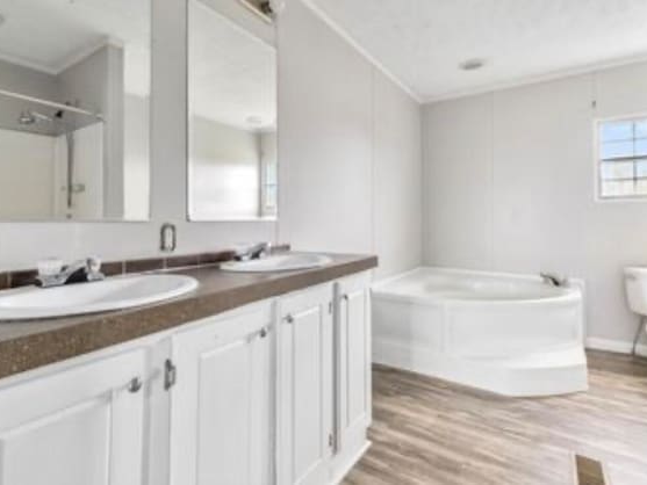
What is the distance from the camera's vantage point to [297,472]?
1431 mm

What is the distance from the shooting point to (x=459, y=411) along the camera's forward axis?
2.39 meters

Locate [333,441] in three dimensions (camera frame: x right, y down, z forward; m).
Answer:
(0.04, 0.87, 1.67)

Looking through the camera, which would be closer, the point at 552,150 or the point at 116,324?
the point at 116,324

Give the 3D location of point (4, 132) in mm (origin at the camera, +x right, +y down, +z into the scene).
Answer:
(-954, -328, 1095)

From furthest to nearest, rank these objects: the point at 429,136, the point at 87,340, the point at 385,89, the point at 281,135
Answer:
1. the point at 429,136
2. the point at 385,89
3. the point at 281,135
4. the point at 87,340

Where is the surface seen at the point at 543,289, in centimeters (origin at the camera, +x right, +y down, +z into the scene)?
(198, 42, 352)

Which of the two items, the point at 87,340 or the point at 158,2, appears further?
the point at 158,2

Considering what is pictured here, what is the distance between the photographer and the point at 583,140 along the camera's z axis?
3.64m

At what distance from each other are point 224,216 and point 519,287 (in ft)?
9.98

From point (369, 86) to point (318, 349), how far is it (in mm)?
2536

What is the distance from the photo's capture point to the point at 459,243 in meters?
4.30

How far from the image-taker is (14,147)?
1.11 m

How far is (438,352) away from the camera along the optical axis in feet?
9.62

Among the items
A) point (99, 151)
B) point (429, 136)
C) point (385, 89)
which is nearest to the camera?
point (99, 151)

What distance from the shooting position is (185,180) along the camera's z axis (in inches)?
64.6

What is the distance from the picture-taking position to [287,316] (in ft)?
4.45

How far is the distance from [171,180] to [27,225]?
57cm

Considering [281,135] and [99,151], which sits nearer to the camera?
[99,151]

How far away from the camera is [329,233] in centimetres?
268

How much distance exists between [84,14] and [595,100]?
4073mm

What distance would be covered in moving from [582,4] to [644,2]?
0.39 meters

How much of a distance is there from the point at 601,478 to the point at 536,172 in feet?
9.32
